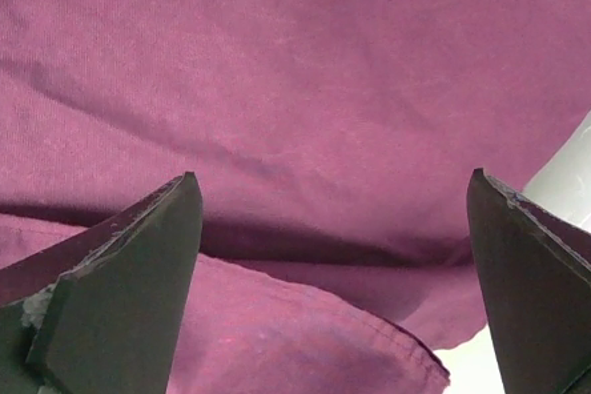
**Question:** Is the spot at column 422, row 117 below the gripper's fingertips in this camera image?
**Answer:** No.

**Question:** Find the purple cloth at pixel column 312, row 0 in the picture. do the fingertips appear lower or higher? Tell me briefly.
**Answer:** In the picture, the fingertips appear lower than the purple cloth at pixel column 312, row 0.

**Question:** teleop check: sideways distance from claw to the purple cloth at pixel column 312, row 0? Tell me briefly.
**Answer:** Best guess: 0.8 cm to the left.

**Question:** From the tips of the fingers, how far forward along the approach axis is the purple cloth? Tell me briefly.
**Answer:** Something like 8.0 cm.

